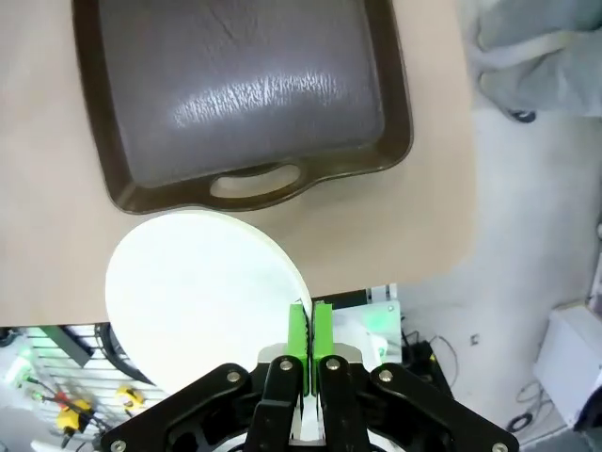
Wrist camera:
From where this photo was taken, how far away is point (151, 213)? (in centimeters)
32.4

What is the distance between the camera and point (464, 69)? (in centimeters)
27.3

Who is nearer to the camera, point (221, 60) or point (557, 235)?
point (221, 60)

If I'm looking through this camera, how far away is point (312, 218)? (in centimeters)
33.1

